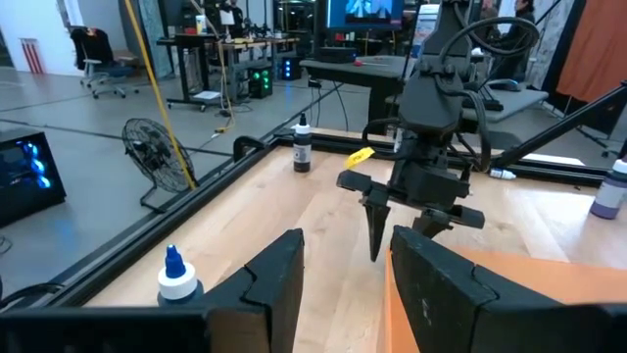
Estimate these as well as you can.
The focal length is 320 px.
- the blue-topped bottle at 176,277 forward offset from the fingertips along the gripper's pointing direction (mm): 102
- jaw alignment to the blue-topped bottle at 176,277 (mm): left 116, then down 95
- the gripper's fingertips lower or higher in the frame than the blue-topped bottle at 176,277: higher
